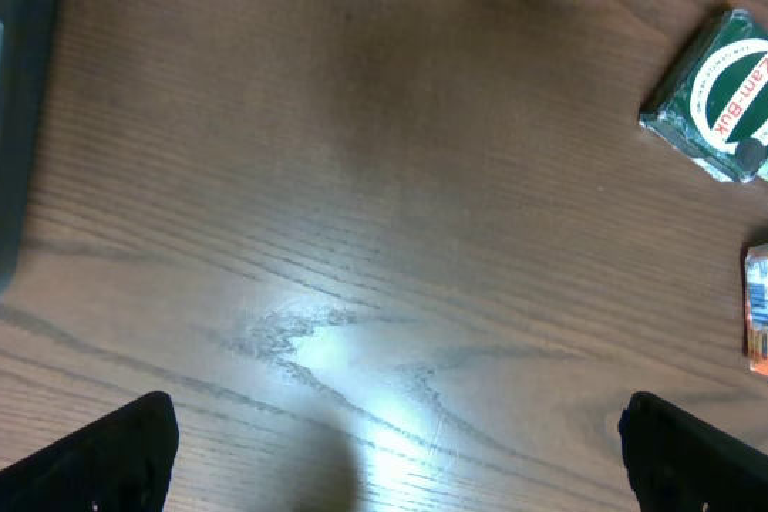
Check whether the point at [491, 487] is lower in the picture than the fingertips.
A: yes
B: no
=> A
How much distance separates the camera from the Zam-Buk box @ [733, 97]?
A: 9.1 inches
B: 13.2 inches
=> A
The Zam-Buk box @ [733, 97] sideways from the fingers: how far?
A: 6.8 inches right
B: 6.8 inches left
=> A
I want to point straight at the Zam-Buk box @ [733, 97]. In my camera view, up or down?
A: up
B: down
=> A
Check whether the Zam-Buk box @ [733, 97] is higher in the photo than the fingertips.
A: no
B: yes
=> B
